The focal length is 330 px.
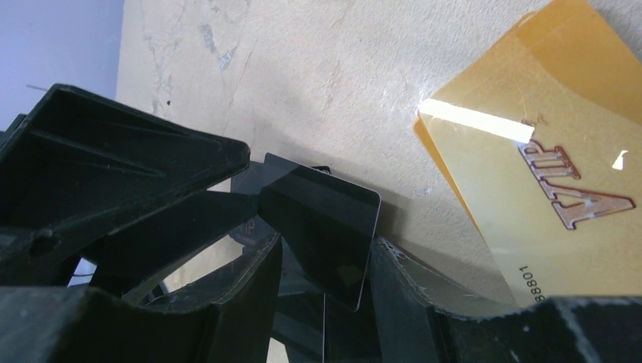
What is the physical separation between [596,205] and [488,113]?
0.038m

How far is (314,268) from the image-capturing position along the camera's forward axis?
17.0 cm

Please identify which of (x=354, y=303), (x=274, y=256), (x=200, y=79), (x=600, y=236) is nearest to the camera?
(x=600, y=236)

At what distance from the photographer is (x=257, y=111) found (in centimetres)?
22.0

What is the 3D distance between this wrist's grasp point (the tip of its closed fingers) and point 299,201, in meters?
0.035

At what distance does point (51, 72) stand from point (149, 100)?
0.250 meters

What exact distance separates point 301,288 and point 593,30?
16.7cm

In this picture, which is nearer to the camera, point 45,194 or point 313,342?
point 45,194

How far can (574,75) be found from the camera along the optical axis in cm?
8.6

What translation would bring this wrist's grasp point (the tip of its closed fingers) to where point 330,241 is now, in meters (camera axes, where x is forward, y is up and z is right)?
(0.014, -0.001, 0.004)

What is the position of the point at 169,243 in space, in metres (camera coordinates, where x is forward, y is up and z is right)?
(0.181, -0.032, -0.087)

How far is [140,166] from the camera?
133 millimetres

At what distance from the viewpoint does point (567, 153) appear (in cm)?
8.8

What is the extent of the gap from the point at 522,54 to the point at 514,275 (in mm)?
66

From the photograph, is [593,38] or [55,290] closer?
[55,290]

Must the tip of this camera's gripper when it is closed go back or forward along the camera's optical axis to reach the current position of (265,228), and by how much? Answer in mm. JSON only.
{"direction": "forward", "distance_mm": 48}

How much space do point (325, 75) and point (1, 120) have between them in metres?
0.572

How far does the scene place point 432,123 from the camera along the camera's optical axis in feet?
0.382

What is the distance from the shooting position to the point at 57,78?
19.72 inches

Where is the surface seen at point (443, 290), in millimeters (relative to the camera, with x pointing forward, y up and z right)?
(82, -26, 29)

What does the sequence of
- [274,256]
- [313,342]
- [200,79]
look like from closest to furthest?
[274,256]
[313,342]
[200,79]

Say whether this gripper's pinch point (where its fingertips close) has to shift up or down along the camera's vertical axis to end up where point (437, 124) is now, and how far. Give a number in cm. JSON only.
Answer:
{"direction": "up", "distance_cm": 4.8}

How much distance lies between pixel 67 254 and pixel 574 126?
0.551 ft

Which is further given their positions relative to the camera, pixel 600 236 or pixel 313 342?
pixel 313 342

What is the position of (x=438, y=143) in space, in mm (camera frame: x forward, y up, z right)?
(115, 15, 39)

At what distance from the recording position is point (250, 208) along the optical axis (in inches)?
7.77

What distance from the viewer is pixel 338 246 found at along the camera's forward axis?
159mm
